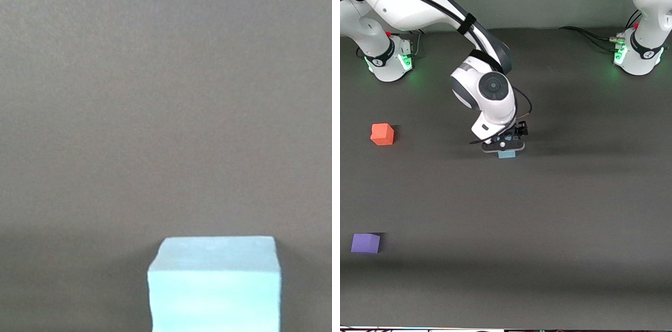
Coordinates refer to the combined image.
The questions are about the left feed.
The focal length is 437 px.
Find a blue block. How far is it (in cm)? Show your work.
Pixel: (216, 311)
Endpoints: (150, 312), (280, 312)
Span in pixels = 280 − 150 = 130 px
Real span ≈ 6.0 cm
Distance = focal length × real span / span in pixels = 437 × 6.0 / 130 = 20.2 cm
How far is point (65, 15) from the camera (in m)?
0.23
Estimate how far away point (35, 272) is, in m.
0.26
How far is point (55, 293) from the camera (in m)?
0.26
